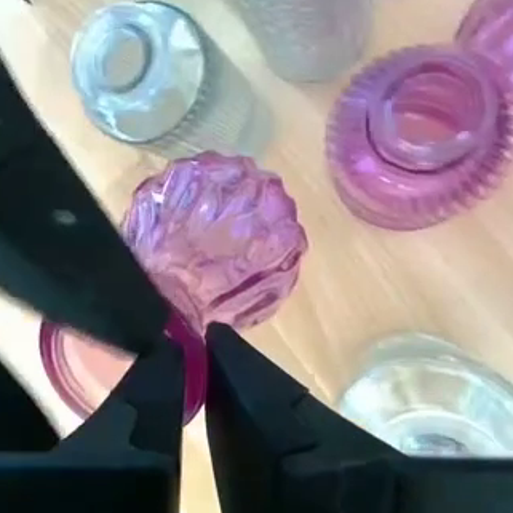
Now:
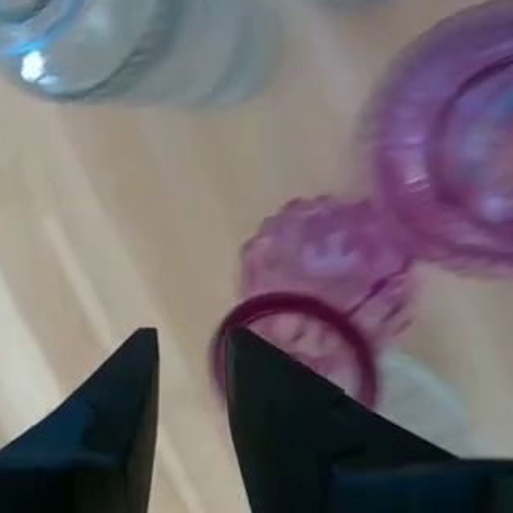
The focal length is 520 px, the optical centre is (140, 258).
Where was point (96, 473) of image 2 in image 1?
on the gripper
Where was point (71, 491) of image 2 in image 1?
on the gripper
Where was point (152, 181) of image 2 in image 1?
hidden
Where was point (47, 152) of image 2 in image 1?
hidden
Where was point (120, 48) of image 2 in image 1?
[181, 110]
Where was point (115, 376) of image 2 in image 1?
on the gripper
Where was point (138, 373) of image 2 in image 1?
on the gripper
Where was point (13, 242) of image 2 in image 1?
hidden
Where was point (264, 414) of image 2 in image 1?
on the gripper
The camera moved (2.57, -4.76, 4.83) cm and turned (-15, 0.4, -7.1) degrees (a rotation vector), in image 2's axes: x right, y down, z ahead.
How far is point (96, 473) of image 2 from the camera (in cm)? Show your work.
Same point in image 1: it moves with the camera, so can't triangulate
Depth: about 3.7 cm
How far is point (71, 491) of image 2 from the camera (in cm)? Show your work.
Same point in image 1: it moves with the camera, so can't triangulate
Depth: about 3.5 cm
